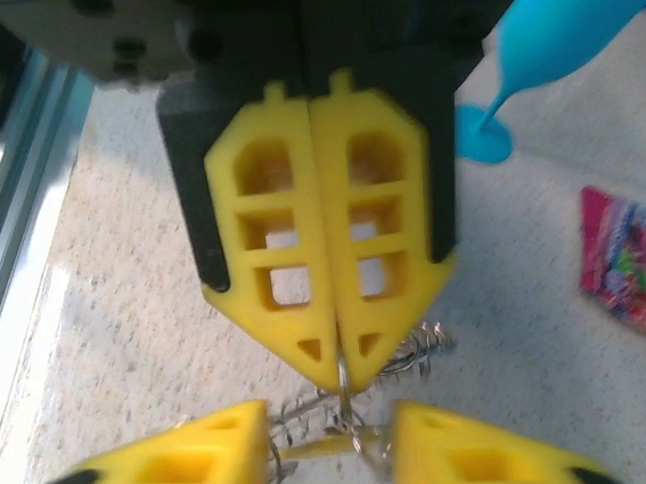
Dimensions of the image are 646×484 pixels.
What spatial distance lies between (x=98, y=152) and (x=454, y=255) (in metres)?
0.317

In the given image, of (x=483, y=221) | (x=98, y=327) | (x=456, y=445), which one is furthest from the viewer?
(x=483, y=221)

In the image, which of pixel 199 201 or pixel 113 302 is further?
pixel 113 302

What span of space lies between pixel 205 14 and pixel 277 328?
0.058 metres

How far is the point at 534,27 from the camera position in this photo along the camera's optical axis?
0.303 meters

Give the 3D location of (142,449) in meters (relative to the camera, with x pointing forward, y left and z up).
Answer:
(0.069, 0.028, -0.033)

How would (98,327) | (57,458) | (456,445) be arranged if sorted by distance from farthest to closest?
(98,327) → (57,458) → (456,445)

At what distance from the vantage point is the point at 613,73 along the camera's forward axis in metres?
0.528

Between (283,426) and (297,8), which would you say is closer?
(297,8)

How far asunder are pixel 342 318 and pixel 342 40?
51 millimetres

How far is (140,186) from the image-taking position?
32.3 centimetres

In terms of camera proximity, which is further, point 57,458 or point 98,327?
point 98,327

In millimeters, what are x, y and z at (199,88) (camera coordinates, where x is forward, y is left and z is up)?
(78, 21, 26)

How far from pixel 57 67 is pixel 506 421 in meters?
0.438

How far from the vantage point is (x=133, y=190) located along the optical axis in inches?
12.60

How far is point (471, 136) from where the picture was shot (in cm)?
41.7

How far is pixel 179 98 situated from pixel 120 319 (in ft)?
0.762

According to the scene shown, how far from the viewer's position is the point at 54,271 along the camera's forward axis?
0.280 m

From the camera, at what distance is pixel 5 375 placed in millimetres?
246

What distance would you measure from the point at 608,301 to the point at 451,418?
1.077ft

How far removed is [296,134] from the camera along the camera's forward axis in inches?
3.07

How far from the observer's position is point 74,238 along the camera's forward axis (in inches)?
11.55

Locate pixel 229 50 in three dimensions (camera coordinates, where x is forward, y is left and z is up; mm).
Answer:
(77, 16, 33)
